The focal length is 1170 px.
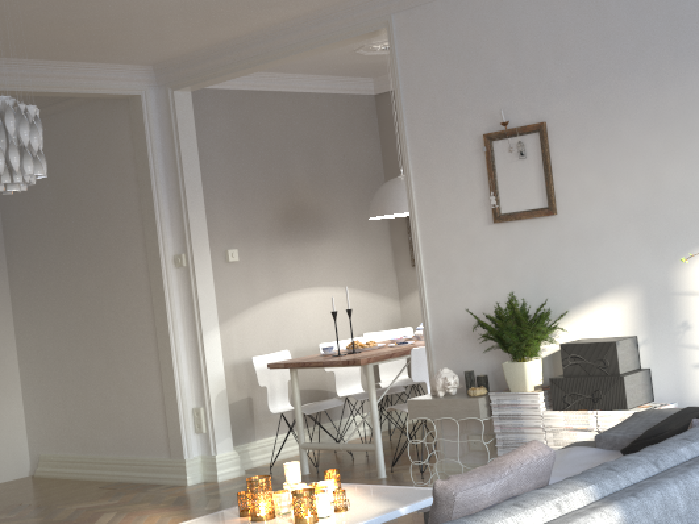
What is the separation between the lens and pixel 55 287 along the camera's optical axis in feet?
28.9

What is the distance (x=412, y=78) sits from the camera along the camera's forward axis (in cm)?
638

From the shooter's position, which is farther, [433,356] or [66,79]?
[66,79]

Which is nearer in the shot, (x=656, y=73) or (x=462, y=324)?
(x=656, y=73)

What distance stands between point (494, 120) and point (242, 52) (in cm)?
198

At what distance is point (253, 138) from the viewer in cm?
853

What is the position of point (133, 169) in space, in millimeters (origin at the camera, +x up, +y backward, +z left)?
(629, -8017, 1453)

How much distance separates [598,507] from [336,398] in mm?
5688

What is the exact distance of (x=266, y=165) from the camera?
8598 millimetres

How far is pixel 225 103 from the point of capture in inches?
330

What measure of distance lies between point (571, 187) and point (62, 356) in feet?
15.1

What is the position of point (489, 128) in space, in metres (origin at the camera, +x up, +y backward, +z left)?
(0.70, -6.04, -0.73)

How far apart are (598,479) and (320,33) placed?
4.48 m

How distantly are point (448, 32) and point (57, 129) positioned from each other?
3.61 metres

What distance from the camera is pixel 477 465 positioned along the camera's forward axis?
6266mm

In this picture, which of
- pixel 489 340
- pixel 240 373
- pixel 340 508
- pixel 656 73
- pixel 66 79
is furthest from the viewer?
pixel 240 373

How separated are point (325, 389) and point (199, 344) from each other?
1.31 metres

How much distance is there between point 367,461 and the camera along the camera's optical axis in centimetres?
784

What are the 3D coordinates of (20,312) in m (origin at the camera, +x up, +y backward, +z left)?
(-0.39, -9.19, 2.52)

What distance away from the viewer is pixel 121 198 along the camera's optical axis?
814 cm

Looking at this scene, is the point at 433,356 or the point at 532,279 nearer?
the point at 532,279

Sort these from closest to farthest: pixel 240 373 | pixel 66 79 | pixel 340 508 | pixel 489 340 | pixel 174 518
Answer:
pixel 340 508 → pixel 489 340 → pixel 174 518 → pixel 66 79 → pixel 240 373

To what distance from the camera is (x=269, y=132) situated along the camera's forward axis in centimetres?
864
